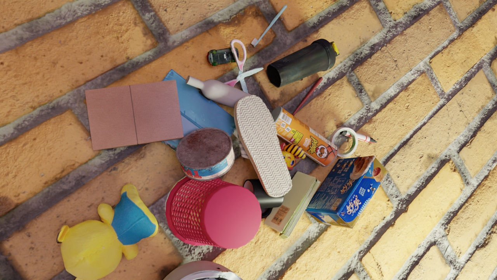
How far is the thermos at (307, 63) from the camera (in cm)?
104.2
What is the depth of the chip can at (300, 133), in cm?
102.2
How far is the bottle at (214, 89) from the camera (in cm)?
93.0
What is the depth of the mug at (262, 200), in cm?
95.8
